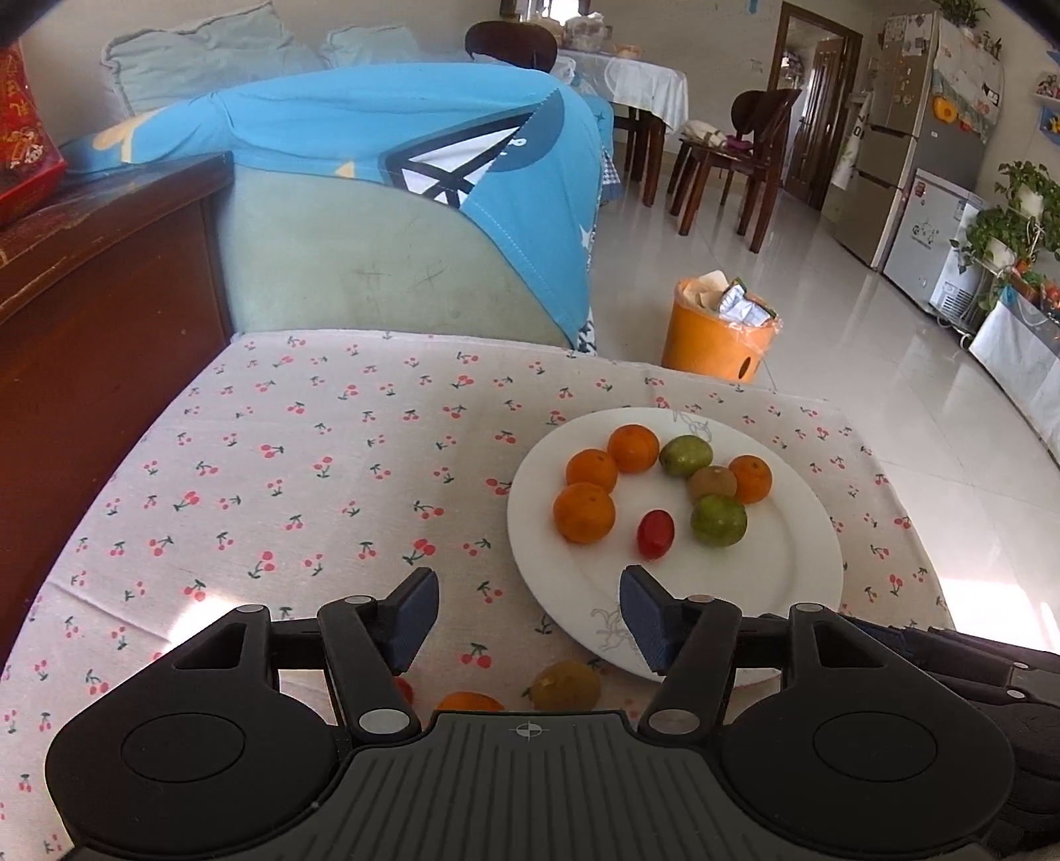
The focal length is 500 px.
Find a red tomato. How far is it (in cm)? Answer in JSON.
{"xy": [654, 534], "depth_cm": 25.7}
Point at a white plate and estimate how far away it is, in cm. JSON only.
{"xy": [781, 582], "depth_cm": 25.5}
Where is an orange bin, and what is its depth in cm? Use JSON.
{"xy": [717, 334], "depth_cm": 74.3}
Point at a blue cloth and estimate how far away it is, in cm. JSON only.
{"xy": [397, 158], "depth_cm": 30.0}
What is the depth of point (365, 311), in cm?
39.1
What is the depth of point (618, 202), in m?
2.20
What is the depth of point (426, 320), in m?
0.39
